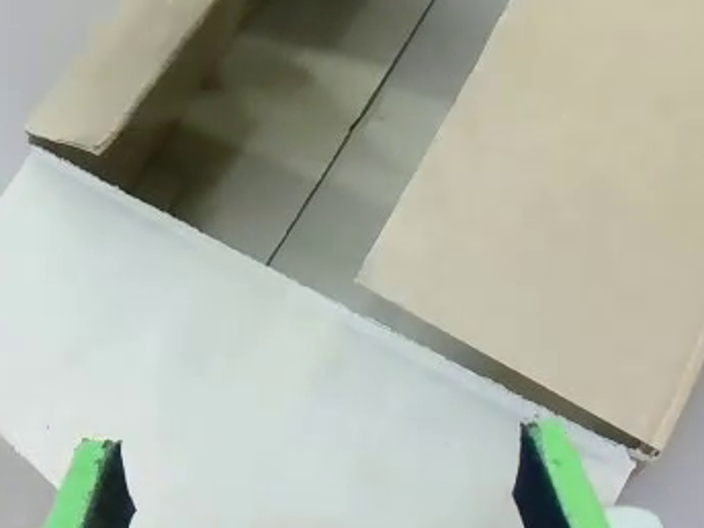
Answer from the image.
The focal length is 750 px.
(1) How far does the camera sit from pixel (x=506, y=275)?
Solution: 272 millimeters.
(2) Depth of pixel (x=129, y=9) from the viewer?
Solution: The depth is 414 millimeters.
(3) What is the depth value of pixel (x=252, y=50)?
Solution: Maybe 496 millimeters.
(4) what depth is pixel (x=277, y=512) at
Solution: 277 millimeters or so.
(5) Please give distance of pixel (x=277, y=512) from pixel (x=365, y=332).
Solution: It's about 78 millimeters.
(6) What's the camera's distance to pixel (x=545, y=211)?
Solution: Roughly 275 millimeters.
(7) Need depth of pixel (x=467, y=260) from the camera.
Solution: Its depth is about 280 millimeters.
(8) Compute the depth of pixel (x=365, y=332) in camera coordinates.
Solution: That's 291 millimeters.
